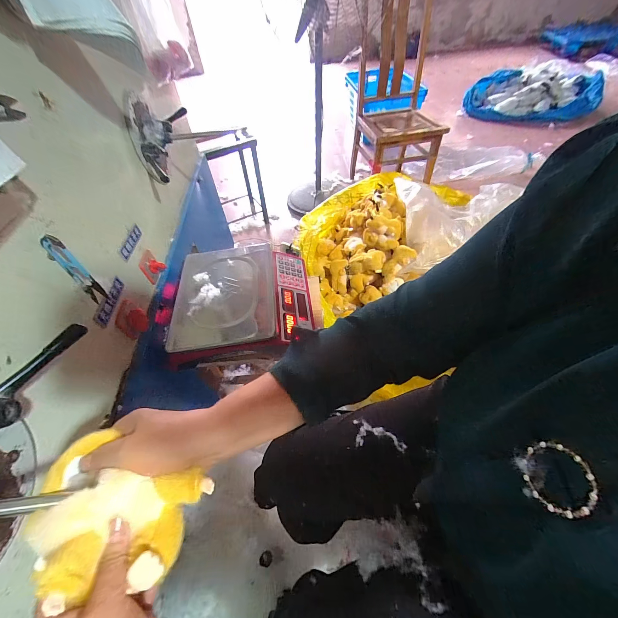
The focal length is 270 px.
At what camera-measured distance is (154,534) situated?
0.205 m

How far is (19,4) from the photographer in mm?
335

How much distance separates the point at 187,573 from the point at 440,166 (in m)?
2.387

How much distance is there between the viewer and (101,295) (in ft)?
1.444

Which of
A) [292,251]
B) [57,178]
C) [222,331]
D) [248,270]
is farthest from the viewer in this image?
[292,251]

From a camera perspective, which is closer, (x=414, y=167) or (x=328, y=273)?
(x=328, y=273)

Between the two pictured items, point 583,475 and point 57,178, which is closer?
point 583,475

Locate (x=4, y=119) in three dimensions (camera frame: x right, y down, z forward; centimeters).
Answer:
(-36.7, -22.9, 32.5)

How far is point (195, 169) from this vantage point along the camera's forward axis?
0.946m

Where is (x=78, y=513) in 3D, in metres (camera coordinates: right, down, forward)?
(-0.166, 0.147, 0.195)

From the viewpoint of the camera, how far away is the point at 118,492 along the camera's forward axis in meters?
0.209

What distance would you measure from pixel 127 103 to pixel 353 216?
0.895m

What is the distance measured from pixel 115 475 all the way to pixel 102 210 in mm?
486

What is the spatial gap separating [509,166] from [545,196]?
2237 mm

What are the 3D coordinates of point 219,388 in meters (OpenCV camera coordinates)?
(-0.249, 0.222, 0.751)

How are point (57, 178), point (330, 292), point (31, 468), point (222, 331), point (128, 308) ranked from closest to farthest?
point (31, 468), point (57, 178), point (128, 308), point (222, 331), point (330, 292)

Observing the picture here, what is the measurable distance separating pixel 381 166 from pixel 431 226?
2.302 feet

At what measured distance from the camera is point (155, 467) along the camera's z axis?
21.7 centimetres

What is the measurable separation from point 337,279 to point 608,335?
104.8 cm

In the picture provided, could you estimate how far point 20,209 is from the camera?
33.6 cm

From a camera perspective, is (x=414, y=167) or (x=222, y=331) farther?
(x=414, y=167)

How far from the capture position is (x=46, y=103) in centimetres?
39.1

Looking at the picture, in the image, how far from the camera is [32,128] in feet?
1.197
